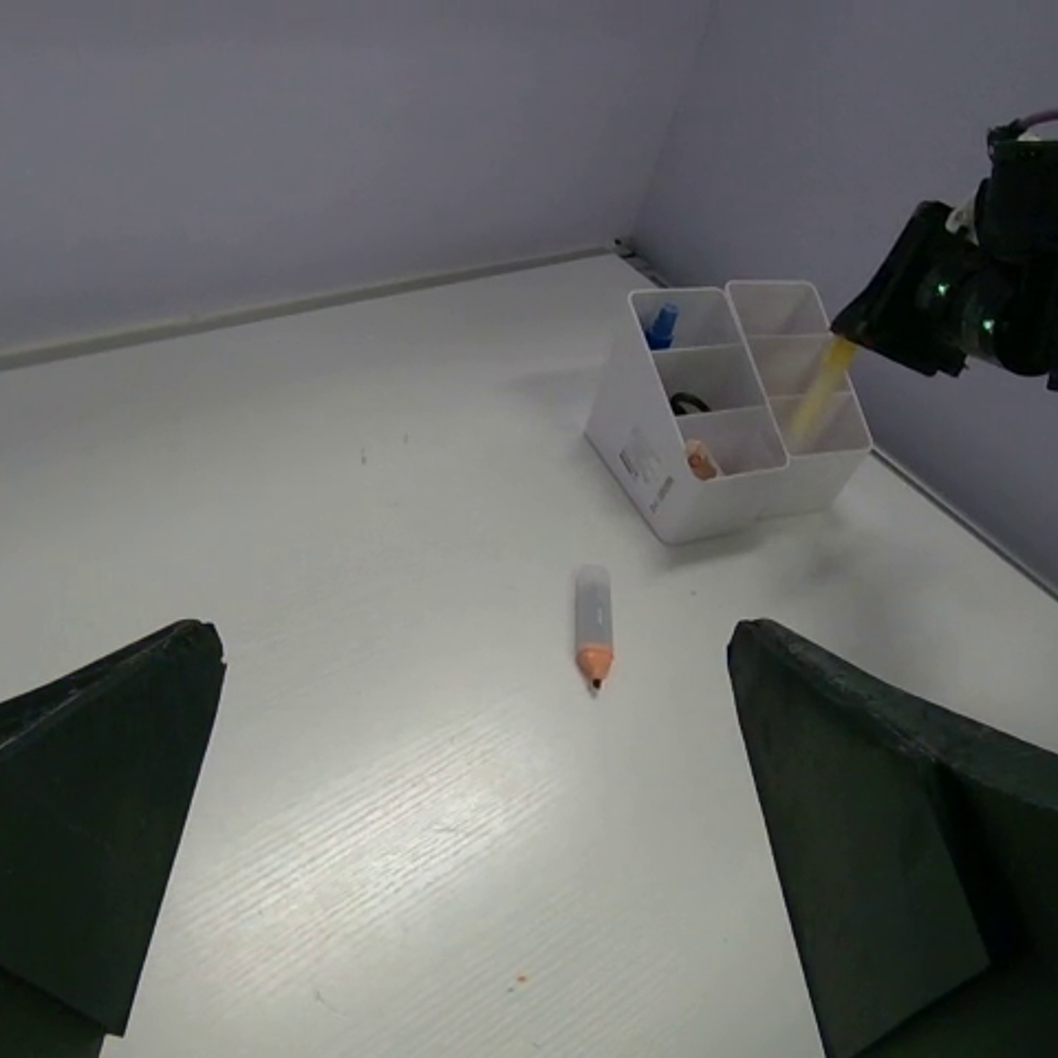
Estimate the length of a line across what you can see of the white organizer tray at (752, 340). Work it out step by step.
Actual span ≈ 19.1 cm
Edges: (690, 289), (751, 521)
Span in pixels = sqrt((751 - 690)^2 + (521 - 289)^2) = 240 px
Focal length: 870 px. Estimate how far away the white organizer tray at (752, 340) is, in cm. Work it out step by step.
Depth = focal length * actual span / span in pixels = 870 * 19.1 / 240 = 69.2 cm
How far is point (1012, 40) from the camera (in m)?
0.68
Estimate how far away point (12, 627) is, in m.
0.49
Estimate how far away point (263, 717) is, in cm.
49.0
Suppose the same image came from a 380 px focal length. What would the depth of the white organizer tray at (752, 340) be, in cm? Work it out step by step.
Depth = focal length * actual span / span in pixels = 380 * 19.1 / 240 = 30.2 cm
